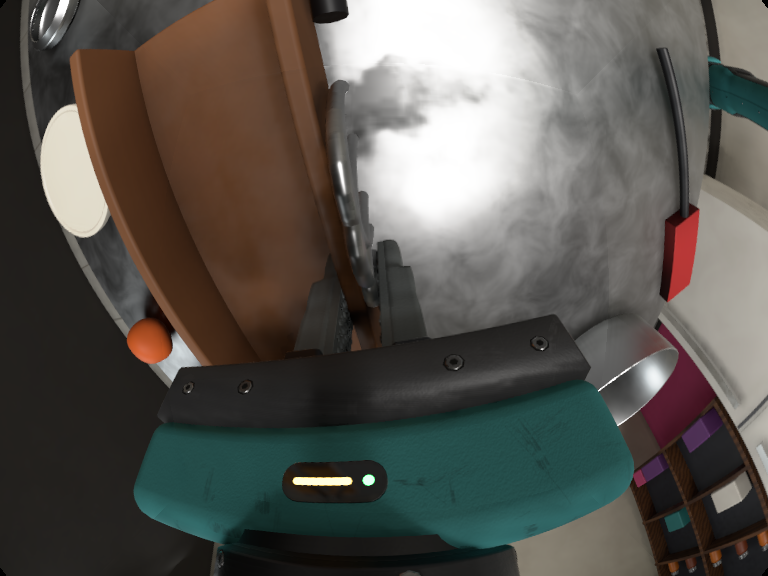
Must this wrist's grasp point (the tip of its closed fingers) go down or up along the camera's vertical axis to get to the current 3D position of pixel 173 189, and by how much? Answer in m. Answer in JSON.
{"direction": "up", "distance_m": 0.039}

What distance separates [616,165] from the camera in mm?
221

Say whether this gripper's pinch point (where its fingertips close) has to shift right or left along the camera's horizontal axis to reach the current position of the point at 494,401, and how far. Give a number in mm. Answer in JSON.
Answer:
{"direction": "right", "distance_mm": 32}

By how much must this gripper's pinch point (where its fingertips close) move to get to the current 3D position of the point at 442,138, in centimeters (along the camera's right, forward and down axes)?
(5.9, 6.4, -11.1)

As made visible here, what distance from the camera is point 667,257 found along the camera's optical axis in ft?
0.92

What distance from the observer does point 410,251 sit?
0.910 feet

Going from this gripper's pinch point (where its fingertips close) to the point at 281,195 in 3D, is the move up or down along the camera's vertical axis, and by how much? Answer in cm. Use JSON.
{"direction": "up", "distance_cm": 3.0}

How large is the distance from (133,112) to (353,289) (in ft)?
0.47

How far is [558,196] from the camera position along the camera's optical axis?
24.5 cm

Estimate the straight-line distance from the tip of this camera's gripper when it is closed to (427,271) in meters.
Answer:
0.15

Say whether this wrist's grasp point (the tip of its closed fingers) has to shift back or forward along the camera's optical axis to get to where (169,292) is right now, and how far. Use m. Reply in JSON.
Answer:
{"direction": "back", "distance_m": 0.038}

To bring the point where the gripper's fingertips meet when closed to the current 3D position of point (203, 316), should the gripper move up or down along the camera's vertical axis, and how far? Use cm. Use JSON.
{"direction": "down", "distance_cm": 3.1}

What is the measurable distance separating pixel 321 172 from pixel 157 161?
0.344 ft

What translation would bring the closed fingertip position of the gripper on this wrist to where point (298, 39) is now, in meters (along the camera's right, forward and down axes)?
(-0.016, -0.092, -0.059)

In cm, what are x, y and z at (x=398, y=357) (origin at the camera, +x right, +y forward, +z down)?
(0.3, 6.4, 1.6)

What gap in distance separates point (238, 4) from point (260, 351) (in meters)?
0.21

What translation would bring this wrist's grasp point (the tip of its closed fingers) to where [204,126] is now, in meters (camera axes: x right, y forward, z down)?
(-0.077, -0.048, -0.063)

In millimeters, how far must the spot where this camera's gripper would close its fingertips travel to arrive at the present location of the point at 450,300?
186

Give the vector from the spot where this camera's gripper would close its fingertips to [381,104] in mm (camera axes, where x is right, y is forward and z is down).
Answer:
(8, 46, -133)

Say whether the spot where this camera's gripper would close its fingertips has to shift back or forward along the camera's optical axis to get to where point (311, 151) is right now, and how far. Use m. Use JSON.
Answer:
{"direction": "back", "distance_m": 0.071}
